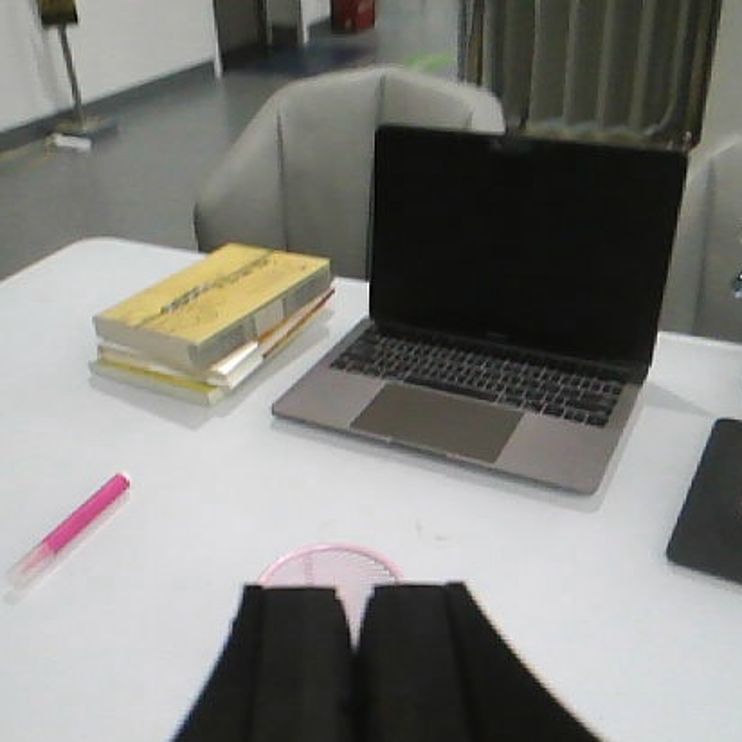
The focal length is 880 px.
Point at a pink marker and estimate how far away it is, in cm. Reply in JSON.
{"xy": [24, 575], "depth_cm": 66.4}
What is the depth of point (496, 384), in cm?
83.5
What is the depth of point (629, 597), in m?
0.62
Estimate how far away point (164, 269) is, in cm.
112.9
